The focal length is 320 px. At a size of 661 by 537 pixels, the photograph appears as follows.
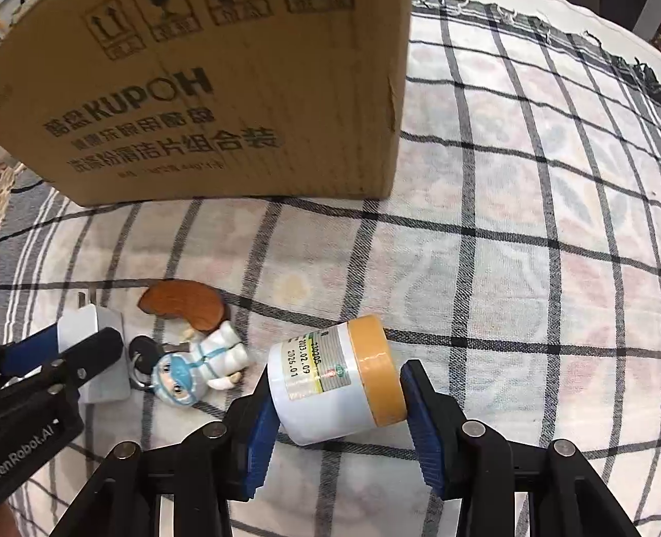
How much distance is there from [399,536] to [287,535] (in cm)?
5.5

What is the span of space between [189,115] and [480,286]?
150 mm

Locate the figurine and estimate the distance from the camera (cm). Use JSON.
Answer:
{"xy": [201, 366], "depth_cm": 12.8}

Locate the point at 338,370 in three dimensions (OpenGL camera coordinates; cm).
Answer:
(0.2, -3.0, -9.1)

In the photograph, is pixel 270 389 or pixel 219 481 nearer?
pixel 219 481

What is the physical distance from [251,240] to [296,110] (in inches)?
3.20

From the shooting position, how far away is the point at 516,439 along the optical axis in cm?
11.7

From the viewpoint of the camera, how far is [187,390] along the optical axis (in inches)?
4.80

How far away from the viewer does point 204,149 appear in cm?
12.6

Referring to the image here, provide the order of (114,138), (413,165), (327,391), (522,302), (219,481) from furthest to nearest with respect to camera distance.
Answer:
(413,165) → (522,302) → (114,138) → (327,391) → (219,481)

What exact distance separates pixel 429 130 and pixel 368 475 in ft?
0.634

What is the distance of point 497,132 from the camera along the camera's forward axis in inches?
6.79

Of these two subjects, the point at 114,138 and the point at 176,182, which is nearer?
the point at 114,138

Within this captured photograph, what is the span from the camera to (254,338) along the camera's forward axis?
5.84 inches

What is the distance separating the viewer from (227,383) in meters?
0.132

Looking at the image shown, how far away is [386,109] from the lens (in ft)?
0.317

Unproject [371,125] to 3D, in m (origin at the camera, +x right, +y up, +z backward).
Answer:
(0.014, 0.051, -0.105)

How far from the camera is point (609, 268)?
136 millimetres
